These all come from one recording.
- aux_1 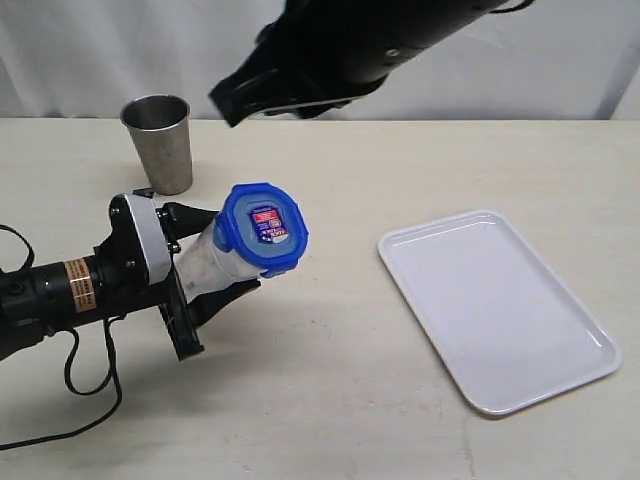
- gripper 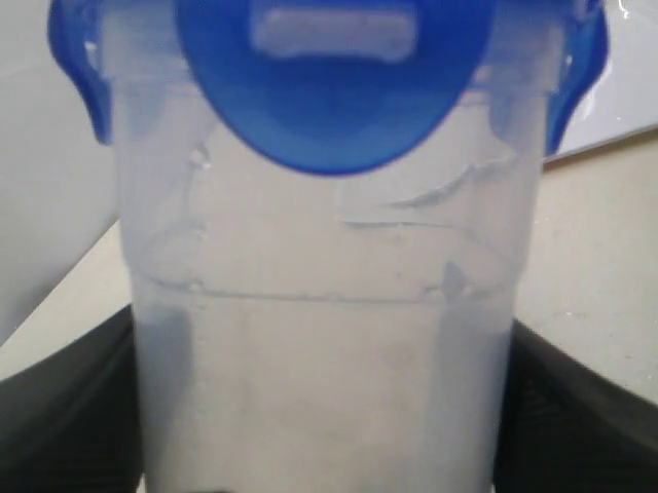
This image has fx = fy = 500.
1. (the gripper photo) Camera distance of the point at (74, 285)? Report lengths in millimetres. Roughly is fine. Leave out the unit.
456
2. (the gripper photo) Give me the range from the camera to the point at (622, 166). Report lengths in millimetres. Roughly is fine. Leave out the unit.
261
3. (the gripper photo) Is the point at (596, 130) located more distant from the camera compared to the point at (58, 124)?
no
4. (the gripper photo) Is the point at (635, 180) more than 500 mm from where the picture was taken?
no
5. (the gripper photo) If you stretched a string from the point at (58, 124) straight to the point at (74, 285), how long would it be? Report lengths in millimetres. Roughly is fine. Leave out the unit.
153
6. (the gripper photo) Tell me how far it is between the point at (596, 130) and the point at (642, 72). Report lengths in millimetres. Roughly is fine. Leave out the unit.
64
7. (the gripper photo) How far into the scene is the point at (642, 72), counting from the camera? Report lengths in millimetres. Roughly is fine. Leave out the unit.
319
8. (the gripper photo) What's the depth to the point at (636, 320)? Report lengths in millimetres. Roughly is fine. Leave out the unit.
197
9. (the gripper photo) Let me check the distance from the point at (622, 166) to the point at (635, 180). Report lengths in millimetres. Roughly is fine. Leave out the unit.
14
